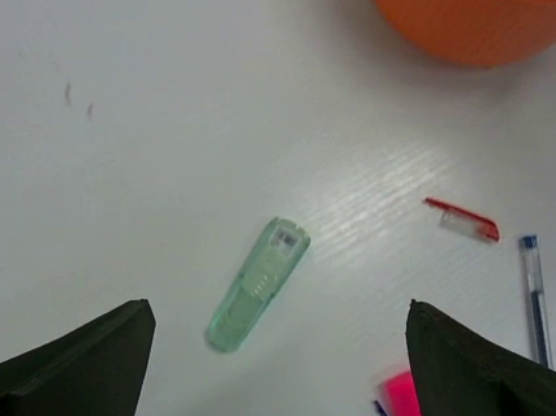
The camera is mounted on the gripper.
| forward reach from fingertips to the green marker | 9.2 cm. |
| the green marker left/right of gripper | Left. |
